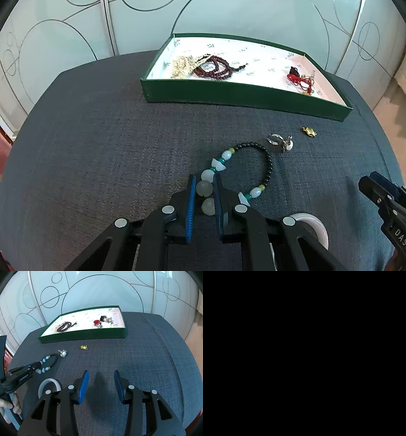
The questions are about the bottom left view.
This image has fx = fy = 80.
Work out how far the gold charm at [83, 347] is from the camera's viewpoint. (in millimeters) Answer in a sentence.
The camera is separated from the gold charm at [83, 347] by 203 mm.
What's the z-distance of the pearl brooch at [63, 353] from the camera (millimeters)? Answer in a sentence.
In camera coordinates, the pearl brooch at [63, 353] has a depth of 187 mm.
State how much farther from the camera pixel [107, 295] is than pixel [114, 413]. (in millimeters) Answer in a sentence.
Relative to the camera, pixel [107, 295] is deeper than pixel [114, 413] by 220 mm.
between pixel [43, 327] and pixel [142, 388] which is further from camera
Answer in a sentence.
Out of pixel [43, 327] and pixel [142, 388], the one further from the camera is pixel [43, 327].
